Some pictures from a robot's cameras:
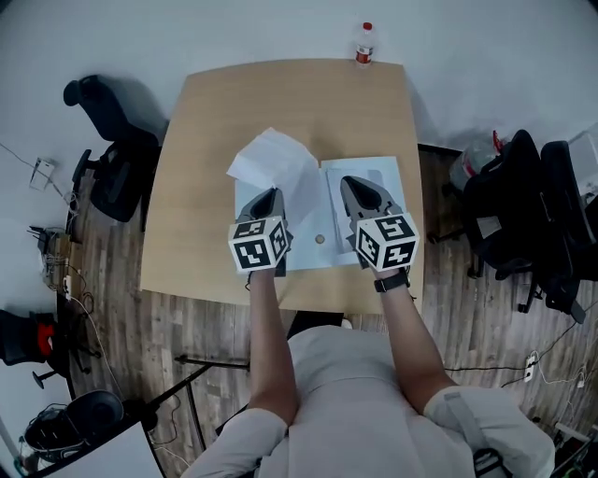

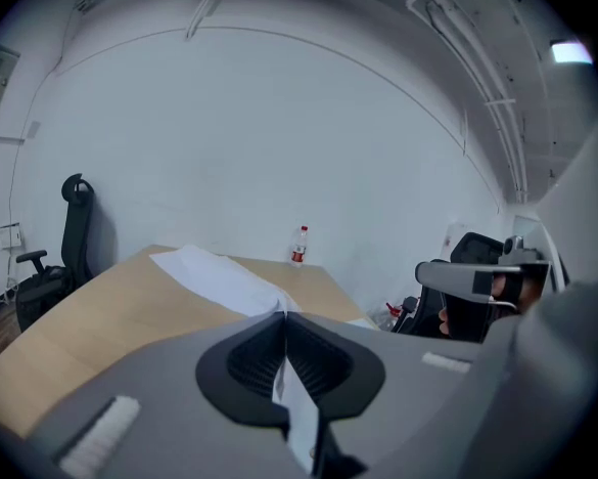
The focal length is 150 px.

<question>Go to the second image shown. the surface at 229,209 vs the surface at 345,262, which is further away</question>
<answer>surface at 345,262</answer>
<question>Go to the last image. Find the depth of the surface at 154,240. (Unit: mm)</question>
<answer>638</answer>
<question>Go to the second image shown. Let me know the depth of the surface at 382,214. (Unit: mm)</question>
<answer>984</answer>
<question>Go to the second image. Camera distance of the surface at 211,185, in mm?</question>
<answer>661</answer>
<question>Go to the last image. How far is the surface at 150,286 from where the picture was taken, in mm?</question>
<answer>379</answer>
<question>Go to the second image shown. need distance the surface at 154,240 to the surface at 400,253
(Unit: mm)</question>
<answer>1676</answer>
